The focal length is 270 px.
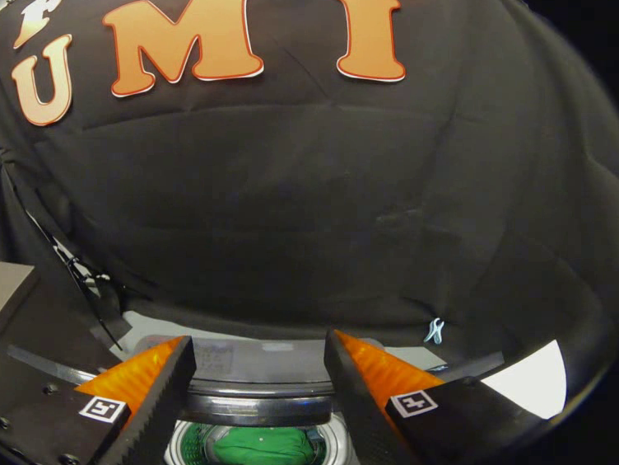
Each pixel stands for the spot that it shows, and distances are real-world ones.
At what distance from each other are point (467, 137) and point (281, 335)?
101.9 cm

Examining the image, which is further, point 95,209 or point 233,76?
point 95,209

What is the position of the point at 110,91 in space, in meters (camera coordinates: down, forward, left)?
(-0.434, 0.445, 0.495)

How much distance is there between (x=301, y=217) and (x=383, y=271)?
0.343m

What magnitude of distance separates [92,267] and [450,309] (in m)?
1.494

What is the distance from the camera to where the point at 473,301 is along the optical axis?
84.4 centimetres

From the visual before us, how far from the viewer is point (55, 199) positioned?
625 mm

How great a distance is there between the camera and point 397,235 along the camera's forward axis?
749 millimetres

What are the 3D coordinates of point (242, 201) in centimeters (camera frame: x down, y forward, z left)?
(-9.5, 68.6, 17.7)

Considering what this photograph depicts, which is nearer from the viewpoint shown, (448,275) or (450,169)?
(450,169)

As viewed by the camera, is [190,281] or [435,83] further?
[190,281]

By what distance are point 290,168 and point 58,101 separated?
750 millimetres

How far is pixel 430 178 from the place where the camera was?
65.5 cm

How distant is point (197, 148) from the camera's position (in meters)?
0.591

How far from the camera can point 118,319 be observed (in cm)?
95.3

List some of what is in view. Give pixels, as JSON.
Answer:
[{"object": "green clothes", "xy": [263, 449]}]

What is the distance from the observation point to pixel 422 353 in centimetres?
98.6

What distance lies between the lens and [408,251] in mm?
780
